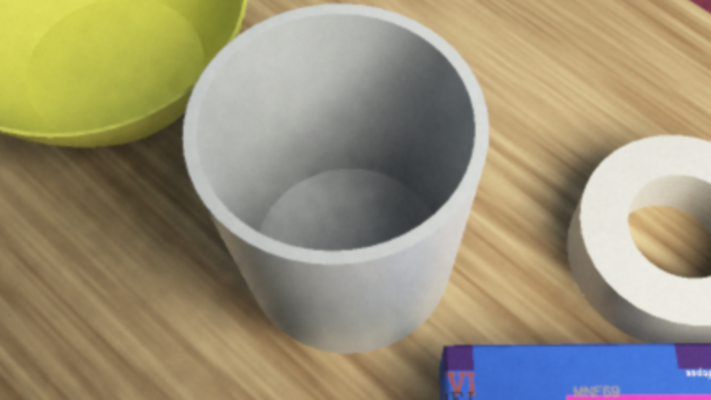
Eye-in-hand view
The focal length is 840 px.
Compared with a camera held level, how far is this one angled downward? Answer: 62°
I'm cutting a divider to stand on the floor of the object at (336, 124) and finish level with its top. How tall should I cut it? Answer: 0.067 meters
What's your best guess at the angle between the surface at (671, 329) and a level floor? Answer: 89°
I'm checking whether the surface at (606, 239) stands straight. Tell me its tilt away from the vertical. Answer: 90°
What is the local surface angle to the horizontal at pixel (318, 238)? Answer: 0°
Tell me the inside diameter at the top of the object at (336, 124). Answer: 0.061 meters
